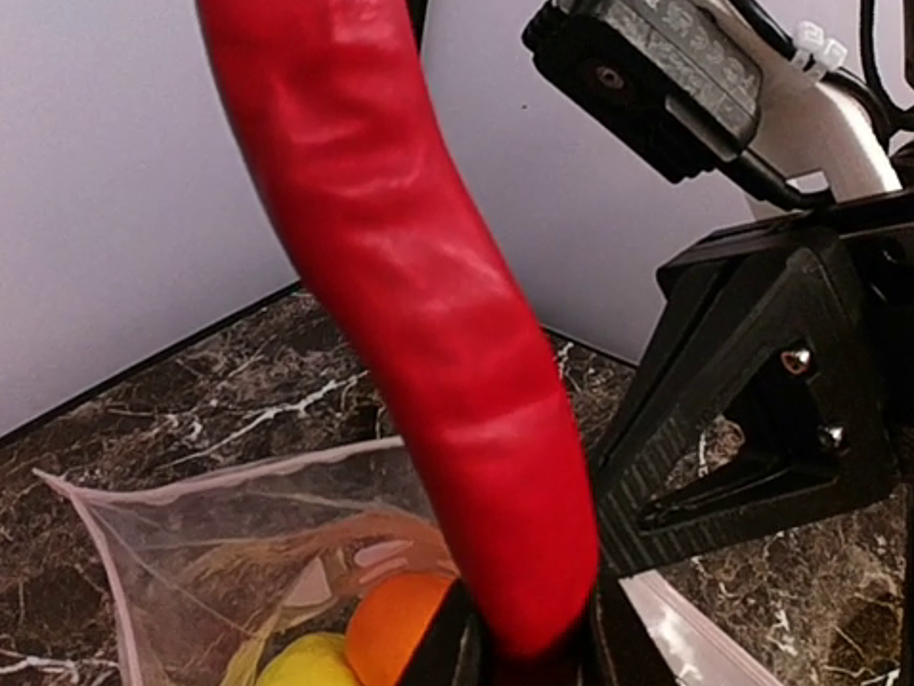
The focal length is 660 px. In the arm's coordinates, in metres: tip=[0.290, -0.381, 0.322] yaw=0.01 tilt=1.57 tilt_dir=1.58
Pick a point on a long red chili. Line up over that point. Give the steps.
Long red chili: pixel (308, 31)
Spot straight below the gripper: (535, 600)
Offset right in the picture ~ -0.035 m
Offset up in the picture ~ -0.002 m
Picture right, in the arm's axes = (cos(yaw), sin(yaw)) = (cos(0.01), sin(0.01)) = (1.000, 0.010)
Picture up, in the arm's axes = (-sin(yaw), cos(yaw)) = (-0.010, 1.000)
Move = offset right * picture right + offset up * picture up = -0.035 * (1.000, 0.010) + (-0.002) * (-0.010, 1.000) = (-0.035, -0.002) m
Target = tip + move = (0.290, -0.381) + (-0.035, -0.002) = (0.255, -0.383) m
Length of the move = sqrt((-0.035)**2 + (-0.002)**2) = 0.035 m
Lined up before the move (within 0.02 m)? 0.035 >= 0.02, so no
